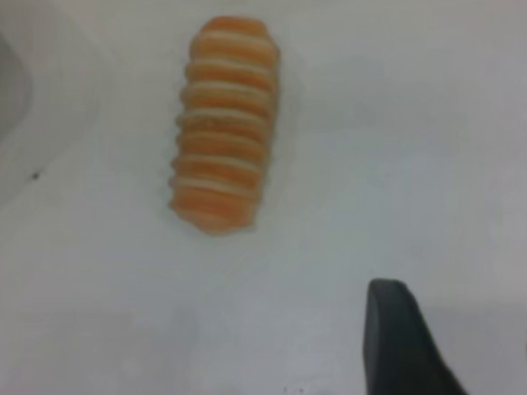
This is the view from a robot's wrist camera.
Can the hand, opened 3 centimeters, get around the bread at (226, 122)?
No.
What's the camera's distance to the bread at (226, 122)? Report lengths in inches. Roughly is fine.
Somewhere near 14 inches.
